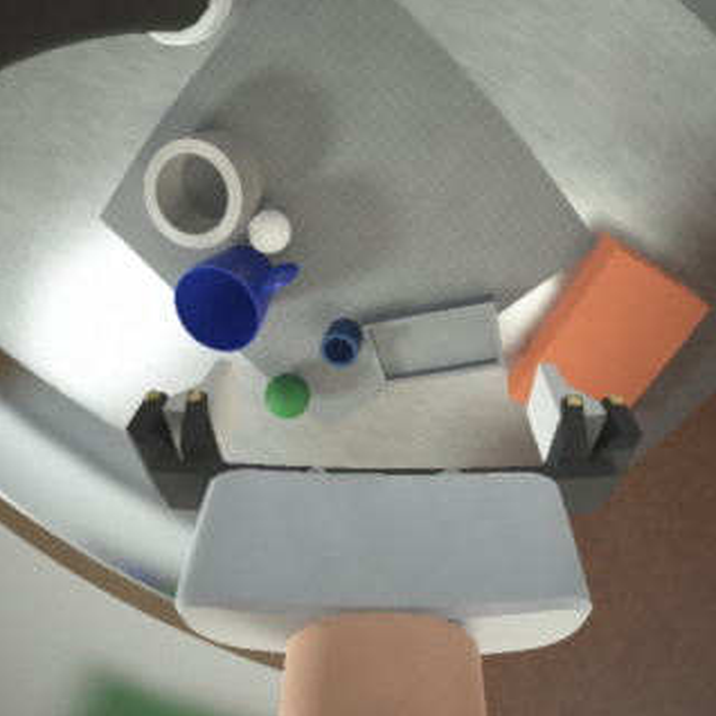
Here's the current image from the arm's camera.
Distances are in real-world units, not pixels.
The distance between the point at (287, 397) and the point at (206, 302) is 5 inches.
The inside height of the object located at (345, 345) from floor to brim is 1 inch.
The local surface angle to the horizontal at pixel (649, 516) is 90°.
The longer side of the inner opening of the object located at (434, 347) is 5 inches.
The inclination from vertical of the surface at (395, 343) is 90°.
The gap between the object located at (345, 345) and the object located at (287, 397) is 2 inches.
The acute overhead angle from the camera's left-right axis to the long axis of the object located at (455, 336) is 18°.
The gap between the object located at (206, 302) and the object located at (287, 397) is 3 inches.
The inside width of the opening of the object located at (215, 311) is 3 inches.
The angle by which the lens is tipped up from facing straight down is 36°.
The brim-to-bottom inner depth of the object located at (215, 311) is 3 inches.
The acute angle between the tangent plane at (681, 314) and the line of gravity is 90°.
